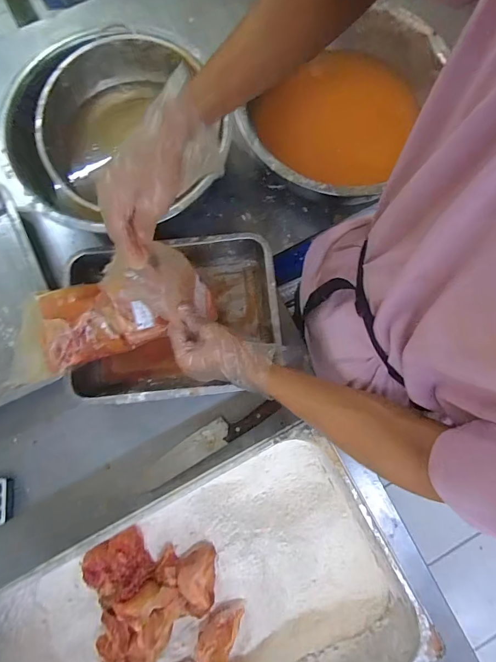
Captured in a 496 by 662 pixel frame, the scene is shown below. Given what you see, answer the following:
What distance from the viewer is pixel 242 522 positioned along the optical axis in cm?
60.6

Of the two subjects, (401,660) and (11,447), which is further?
(11,447)

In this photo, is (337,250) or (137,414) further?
(137,414)

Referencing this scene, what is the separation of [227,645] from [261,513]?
0.176 metres

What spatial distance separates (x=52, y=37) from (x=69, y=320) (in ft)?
2.303

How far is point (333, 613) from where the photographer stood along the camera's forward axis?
1.903 feet

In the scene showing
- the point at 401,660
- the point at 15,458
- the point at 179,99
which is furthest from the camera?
the point at 15,458

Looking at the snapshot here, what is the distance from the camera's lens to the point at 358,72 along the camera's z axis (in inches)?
29.02

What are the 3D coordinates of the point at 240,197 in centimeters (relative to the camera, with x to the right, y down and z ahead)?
(-1.3, -26.7, 71.7)

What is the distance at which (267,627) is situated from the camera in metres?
0.592

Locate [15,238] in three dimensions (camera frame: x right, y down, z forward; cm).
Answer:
(-42.3, -17.5, 68.9)

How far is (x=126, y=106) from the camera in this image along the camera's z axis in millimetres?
699

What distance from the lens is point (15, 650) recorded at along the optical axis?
545 mm

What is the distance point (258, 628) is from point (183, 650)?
11.6 cm

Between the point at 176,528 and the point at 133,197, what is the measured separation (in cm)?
50.7

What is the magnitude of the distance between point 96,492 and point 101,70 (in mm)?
759

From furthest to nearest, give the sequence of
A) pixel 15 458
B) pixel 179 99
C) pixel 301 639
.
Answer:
1. pixel 15 458
2. pixel 301 639
3. pixel 179 99

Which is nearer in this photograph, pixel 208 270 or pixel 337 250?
pixel 337 250

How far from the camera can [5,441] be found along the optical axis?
675 millimetres

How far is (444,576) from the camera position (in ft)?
4.700

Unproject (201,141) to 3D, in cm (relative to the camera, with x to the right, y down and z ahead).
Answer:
(-4.5, -18.8, 35.8)

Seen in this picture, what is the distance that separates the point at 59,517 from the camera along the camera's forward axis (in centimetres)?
63.5

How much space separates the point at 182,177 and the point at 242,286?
1.077 feet
